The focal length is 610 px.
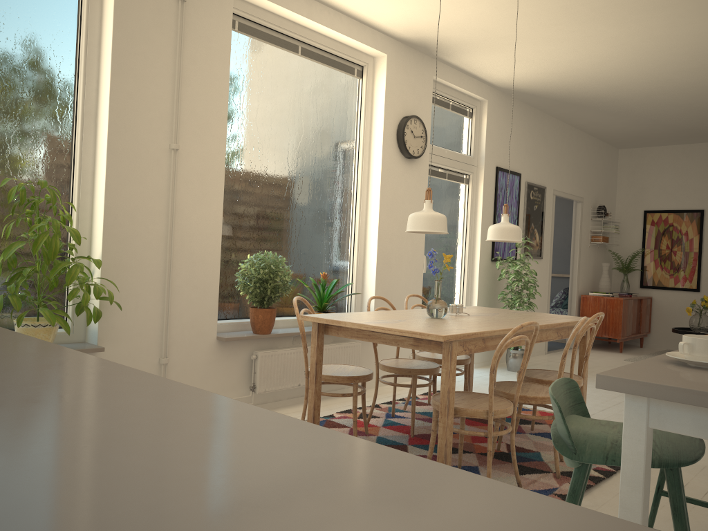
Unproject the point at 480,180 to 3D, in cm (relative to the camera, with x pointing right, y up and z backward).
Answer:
(130, 82, -630)

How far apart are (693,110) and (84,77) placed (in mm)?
6328

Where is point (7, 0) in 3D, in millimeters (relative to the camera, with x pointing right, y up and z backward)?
(-1729, 1303, -3064)

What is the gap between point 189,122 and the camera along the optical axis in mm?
3666

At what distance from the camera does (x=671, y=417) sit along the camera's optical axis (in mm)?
1205

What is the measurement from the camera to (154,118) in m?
3.50

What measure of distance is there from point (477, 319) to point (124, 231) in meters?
2.02

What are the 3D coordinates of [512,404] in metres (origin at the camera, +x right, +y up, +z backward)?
(0.74, -0.67, -2.87)

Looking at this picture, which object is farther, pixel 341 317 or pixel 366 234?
pixel 366 234

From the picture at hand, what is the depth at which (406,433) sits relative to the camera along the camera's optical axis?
377cm

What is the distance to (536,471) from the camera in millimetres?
3138

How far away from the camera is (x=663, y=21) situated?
446 cm

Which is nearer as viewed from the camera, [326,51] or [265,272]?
[265,272]

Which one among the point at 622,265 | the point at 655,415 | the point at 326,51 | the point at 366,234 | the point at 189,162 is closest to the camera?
the point at 655,415

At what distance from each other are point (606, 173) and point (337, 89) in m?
5.49

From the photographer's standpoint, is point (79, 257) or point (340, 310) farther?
point (340, 310)

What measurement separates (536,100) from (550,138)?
2.63 ft

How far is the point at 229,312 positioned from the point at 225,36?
5.85 ft

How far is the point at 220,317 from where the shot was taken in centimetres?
411

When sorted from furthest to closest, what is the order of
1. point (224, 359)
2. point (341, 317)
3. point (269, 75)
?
1. point (269, 75)
2. point (224, 359)
3. point (341, 317)

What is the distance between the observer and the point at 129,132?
3.39 m

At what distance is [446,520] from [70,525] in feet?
0.63

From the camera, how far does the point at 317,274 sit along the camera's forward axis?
188 inches
